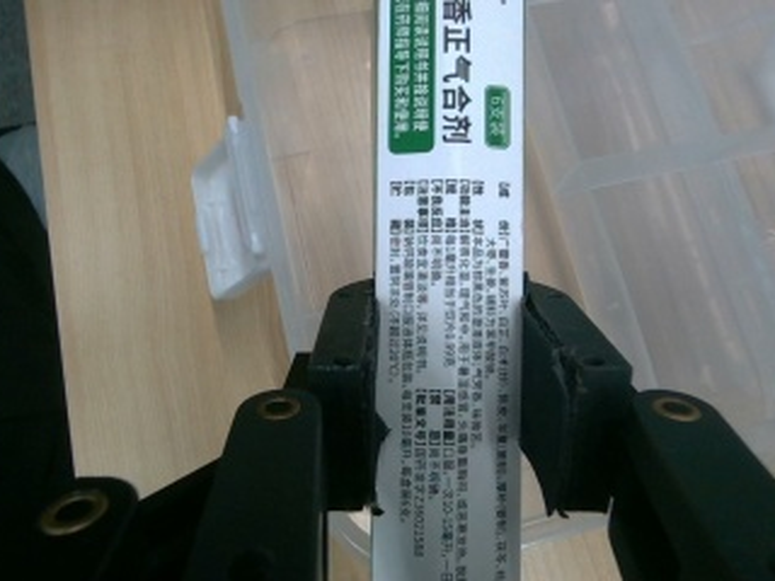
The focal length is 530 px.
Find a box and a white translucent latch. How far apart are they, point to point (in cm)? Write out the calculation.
Box: pixel (718, 163), depth ≈ 34.1 cm
White translucent latch: pixel (226, 248), depth ≈ 24.8 cm
Difference in the image plane ≈ 29.6 cm
Depth difference = 34.1 - 24.8 = 9.3 cm
Straight-line distance = √(difference in the image plane² + depth difference²) = √(29.6² + 9.3²) = 31.0 cm
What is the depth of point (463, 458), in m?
0.095
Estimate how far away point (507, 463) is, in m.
0.095
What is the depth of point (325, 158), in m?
0.326
